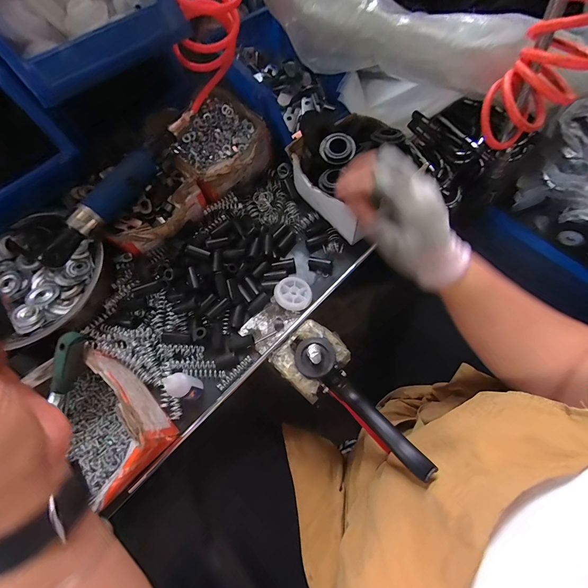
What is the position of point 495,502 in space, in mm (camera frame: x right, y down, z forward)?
(137, 143, 202)

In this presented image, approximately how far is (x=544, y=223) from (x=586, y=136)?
0.460 feet

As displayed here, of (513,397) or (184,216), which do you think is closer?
(513,397)

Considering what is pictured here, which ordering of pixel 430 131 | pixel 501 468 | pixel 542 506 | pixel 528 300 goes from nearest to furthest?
pixel 542 506 → pixel 501 468 → pixel 528 300 → pixel 430 131

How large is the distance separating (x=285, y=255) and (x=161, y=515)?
0.709 meters

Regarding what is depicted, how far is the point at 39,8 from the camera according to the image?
0.322 meters

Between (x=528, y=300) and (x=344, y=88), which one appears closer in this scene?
(x=528, y=300)

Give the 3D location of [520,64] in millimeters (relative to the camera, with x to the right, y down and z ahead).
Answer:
(244, -246, 318)

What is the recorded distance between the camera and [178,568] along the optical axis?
657 millimetres

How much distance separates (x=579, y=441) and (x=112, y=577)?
0.336m

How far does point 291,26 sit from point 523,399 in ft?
1.655

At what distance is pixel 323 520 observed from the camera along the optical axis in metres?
0.396

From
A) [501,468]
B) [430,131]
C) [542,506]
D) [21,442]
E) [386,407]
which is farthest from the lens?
[386,407]

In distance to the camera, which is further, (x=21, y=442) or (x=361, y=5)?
(x=361, y=5)

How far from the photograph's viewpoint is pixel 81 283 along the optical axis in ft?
1.240

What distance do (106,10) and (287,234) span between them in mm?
328

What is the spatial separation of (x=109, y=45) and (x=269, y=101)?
0.635 ft

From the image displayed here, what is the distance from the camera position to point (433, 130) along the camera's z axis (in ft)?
1.340

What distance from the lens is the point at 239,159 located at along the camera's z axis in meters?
0.432

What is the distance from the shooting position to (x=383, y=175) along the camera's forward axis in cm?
25.8

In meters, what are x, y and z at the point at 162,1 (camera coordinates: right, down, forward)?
(-0.156, -0.347, 0.351)

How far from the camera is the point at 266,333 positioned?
15.27 inches

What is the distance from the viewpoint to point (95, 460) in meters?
0.332
